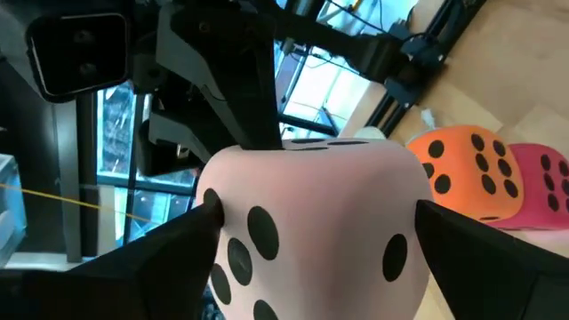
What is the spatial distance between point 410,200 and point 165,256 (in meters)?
0.083

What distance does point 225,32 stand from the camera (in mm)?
133

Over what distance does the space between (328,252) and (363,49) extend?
0.529m

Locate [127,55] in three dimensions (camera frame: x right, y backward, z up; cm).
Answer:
(-9.4, -16.7, 6.3)

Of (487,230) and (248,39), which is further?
(248,39)

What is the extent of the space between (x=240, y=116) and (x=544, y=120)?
46.6 centimetres

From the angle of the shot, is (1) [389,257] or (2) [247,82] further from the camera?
(2) [247,82]

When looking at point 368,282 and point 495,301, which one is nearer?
point 495,301

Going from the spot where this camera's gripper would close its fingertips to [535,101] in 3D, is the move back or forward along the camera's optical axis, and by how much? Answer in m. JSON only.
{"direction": "forward", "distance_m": 0.295}

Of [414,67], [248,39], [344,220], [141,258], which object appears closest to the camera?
[141,258]

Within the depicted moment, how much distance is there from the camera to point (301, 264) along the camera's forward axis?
0.082 m

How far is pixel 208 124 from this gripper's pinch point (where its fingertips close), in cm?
8.1

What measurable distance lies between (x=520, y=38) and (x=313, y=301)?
21.70 inches

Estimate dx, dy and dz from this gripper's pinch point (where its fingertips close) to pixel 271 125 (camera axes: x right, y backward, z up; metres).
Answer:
(-0.016, -0.005, 0.034)

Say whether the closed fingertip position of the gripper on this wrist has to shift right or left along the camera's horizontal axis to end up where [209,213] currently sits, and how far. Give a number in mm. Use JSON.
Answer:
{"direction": "left", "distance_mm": 35}

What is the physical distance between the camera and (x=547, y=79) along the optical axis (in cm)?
39.7

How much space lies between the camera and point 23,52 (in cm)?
14.0

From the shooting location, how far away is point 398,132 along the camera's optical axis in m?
0.635

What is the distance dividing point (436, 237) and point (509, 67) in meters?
0.495

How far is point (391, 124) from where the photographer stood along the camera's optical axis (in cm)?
64.2

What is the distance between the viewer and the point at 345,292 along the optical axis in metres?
0.085

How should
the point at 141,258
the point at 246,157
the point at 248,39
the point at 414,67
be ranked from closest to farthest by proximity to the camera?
1. the point at 141,258
2. the point at 246,157
3. the point at 248,39
4. the point at 414,67

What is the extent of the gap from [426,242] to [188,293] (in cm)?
7.8

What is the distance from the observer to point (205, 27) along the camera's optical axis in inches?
5.22

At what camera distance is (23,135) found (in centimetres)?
242.4

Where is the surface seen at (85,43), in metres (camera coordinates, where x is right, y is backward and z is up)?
(-0.107, -0.151, 0.064)

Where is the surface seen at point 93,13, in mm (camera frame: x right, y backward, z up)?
(-99, -145, 76)
